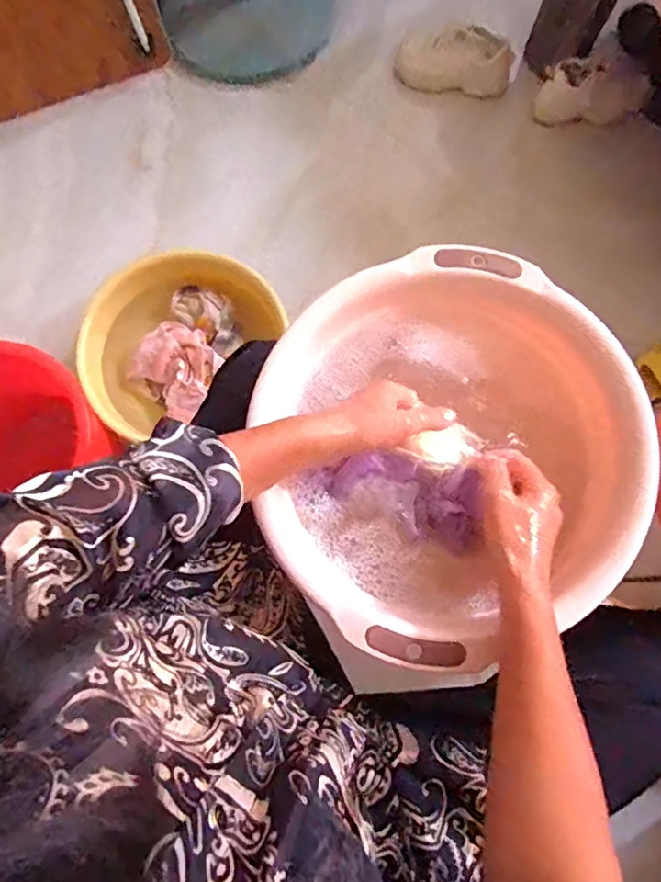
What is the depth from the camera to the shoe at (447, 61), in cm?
127.0
